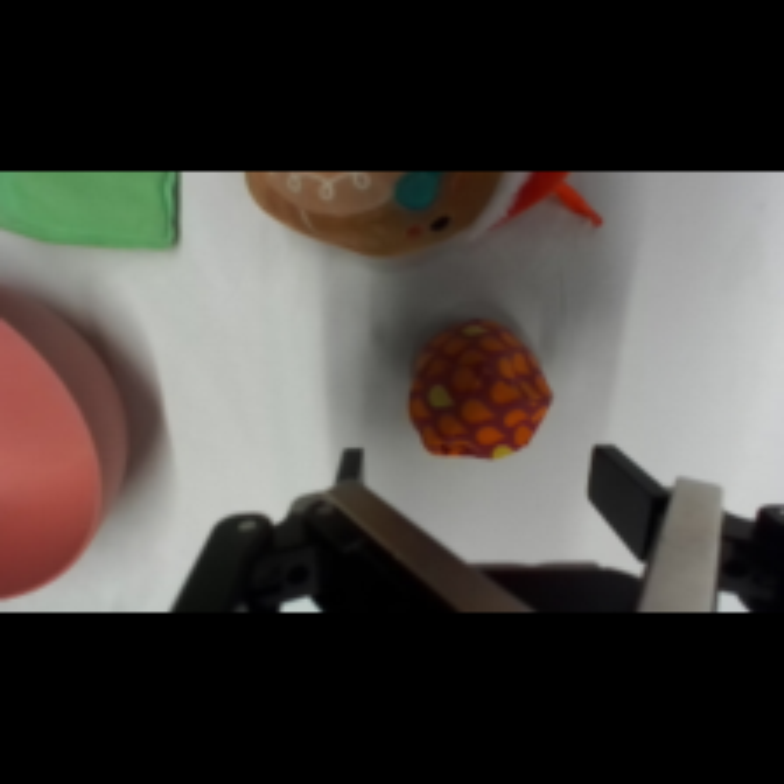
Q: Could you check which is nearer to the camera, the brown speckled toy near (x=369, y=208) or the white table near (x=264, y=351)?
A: The brown speckled toy
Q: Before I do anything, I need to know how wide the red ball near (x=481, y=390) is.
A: Around 61 mm
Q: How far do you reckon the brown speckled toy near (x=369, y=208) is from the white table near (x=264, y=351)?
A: Around 114 mm
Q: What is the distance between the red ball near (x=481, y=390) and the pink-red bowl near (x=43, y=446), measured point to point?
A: Around 256 mm
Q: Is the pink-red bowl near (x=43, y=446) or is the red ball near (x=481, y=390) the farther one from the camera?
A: The pink-red bowl
